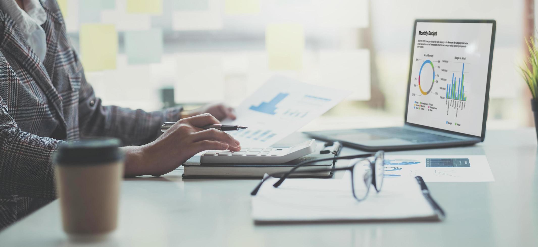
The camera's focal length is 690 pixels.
Measure the notebook at x=343, y=201 for me, longest side. Give it in cm. A rough figure will do. Just the number. Answer: 20
Depth-wise, the paper coffee cup or the notebook at x=343, y=201: which comes first? Answer: paper coffee cup
How long do you think the paper coffee cup is? Give it in cm. A rough figure will do. Just the number. Answer: 9
Who's farther from the camera here, the closed book at x=256, y=169 or the laptop? Answer: laptop
